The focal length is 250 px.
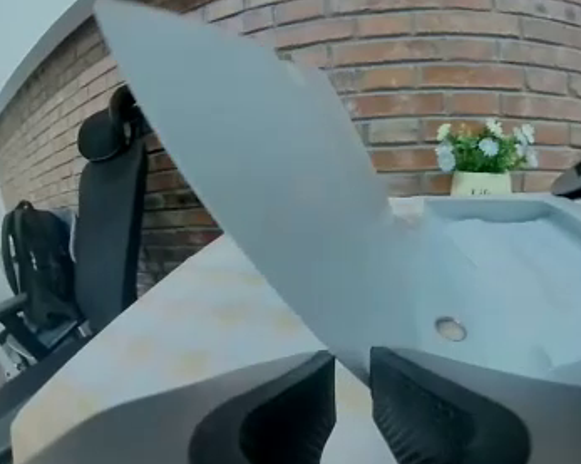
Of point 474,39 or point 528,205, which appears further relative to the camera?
point 474,39

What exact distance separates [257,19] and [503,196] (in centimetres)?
64.3

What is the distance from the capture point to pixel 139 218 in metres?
0.526

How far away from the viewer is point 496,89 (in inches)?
15.03

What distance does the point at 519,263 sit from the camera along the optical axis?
221mm

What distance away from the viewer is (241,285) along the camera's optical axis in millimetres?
336

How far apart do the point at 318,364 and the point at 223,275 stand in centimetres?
29.5

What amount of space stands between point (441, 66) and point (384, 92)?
137mm

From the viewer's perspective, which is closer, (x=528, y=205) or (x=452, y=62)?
(x=528, y=205)

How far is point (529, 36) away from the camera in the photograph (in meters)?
0.303

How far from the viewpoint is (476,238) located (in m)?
0.290

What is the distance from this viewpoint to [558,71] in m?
0.302

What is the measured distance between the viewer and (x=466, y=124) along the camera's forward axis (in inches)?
17.06

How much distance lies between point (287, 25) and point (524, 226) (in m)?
0.627

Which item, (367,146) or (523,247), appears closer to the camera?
(523,247)

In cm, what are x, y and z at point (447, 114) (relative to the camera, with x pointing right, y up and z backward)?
(32.5, 25.6, -44.1)

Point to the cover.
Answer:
(253, 168)

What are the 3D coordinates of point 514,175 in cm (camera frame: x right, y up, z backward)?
(50.3, 13.4, -42.6)
